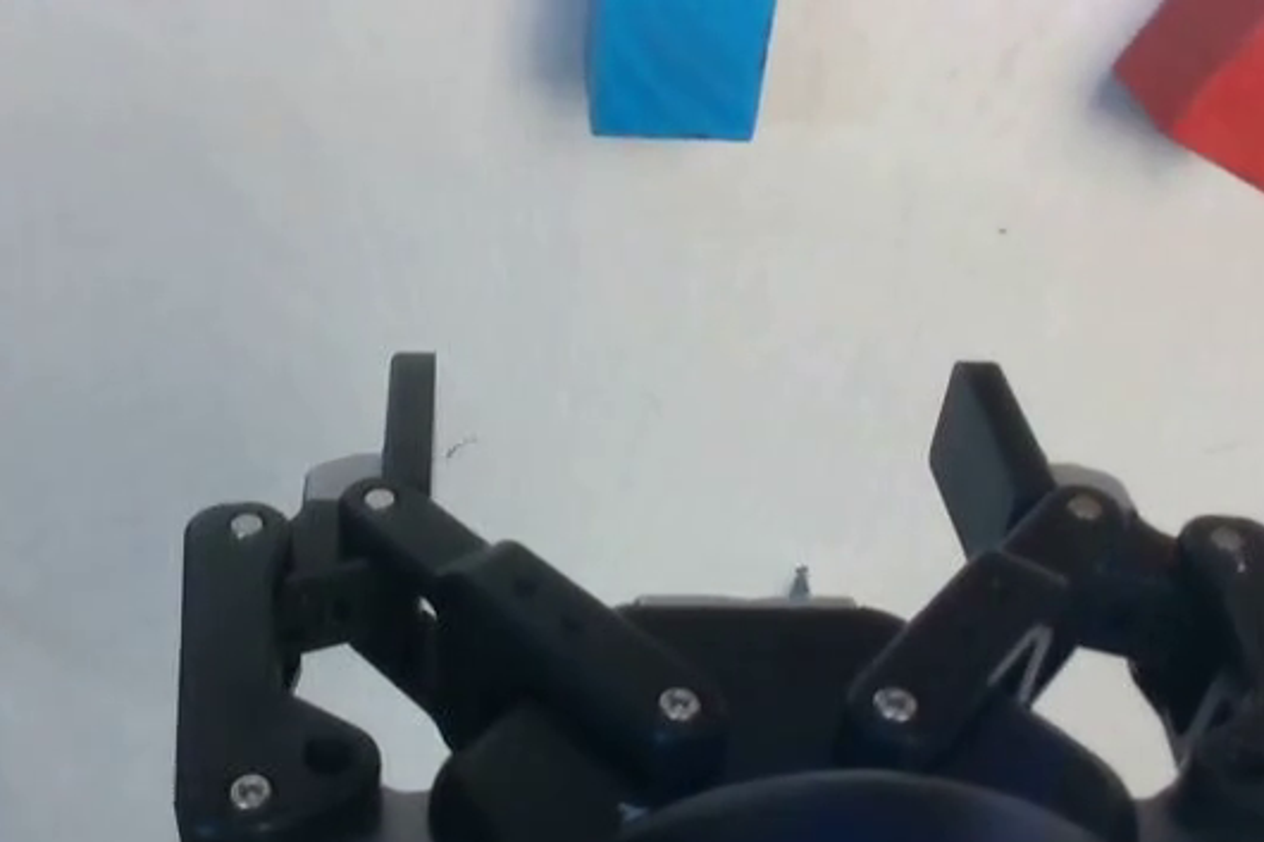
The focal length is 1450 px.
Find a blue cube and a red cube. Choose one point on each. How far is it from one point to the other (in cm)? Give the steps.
Blue cube: at (671, 65), depth: about 41.5 cm
Red cube: at (1196, 65), depth: about 43.1 cm
Gap across the image: about 15.6 cm
Depth gap = 43.1 - 41.5 = 1.6 cm
Total distance = sqrt(gap across the image^2 + depth gap^2) = sqrt(15.6^2 + 1.6^2) = 15.7 cm
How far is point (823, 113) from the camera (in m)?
0.480
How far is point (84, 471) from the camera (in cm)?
58.3
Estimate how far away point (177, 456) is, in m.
0.577
